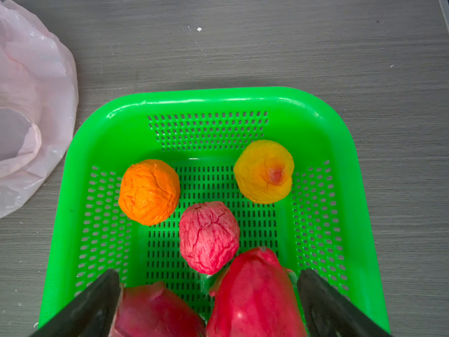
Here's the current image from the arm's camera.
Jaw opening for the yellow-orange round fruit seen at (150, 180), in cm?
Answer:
6 centimetres
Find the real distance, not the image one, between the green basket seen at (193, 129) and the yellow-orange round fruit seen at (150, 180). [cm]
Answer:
7 centimetres
